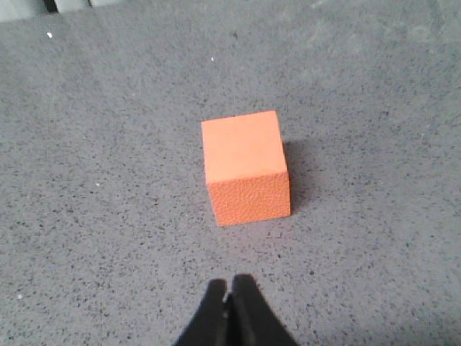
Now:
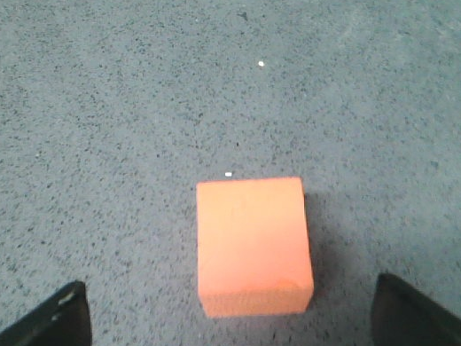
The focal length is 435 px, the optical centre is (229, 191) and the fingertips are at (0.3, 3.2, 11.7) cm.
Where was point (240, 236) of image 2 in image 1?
[233, 148]
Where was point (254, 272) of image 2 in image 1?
[245, 167]
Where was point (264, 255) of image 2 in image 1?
[251, 156]
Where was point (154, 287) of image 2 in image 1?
[177, 212]
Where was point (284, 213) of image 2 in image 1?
[263, 131]
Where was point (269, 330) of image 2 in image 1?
[265, 230]
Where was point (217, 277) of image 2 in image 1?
[219, 172]
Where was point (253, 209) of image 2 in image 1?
[241, 132]
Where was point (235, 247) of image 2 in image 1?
[230, 154]
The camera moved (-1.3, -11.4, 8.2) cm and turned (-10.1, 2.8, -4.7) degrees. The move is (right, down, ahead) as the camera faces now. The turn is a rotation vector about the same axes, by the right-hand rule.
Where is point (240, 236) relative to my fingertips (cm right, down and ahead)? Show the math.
Same point in image 1: (233, 148)
Lens distortion: small
Corrected for the turn = (233, 148) rotated by (10.1, -2.8, 4.7) degrees = (218, 68)
Disparity in y = 68 - 236 = -168 px
Pixels from centre = 68 - 191 = -123 px
Depth = (focal length × move down - pixels from centre × move ahead) / disparity = (435 × (-11.4) - (-123) × 8.2) / (-168) = (-4959 - (-1008.6)) / (-168) = -3950.4 / (-168) = 23.5 cm
Right of the camera = (x - centre x) × depth / focal length = (240 - 229) × 23.5 / 435 = 0.6 cm
Down from the camera = (y - centre y) × depth / focal length = (236 - 191) × 23.5 / 435 = 2.4 cm
Offset = (right, down, depth) - fingertips = (0.6, 2.4, 23.5) - (0.3, 3.2, 11.7) = (0.3, -0.8, 11.8) cm
Would the fingertips close on that exact spot? no
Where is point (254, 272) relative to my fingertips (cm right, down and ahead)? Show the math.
Same point in image 1: (245, 167)
Lens distortion: small
Corrected for the turn = (245, 167) rotated by (10.1, -2.8, 4.7) degrees = (229, 89)
Disparity in y = 89 - 272 = -183 px
Pixels from centre = 89 - 191 = -102 px
Depth = (focal length × move down - pixels from centre × move ahead) / disparity = (435 × (-11.4) - (-102) × 8.2) / (-183) = (-4959 - (-836.4)) / (-183) = -4122.6 / (-183) = 22.5 cm
Right of the camera = (x - centre x) × depth / focal length = (254 - 229) × 22.5 / 435 = 1.3 cm
Down from the camera = (y - centre y) × depth / focal length = (272 - 191) × 22.5 / 435 = 4.2 cm
Offset = (right, down, depth) - fingertips = (1.3, 4.2, 22.5) - (0.3, 3.2, 11.7) = (1.0, 1.0, 10.8) cm
Would the fingertips close on that exact spot? no
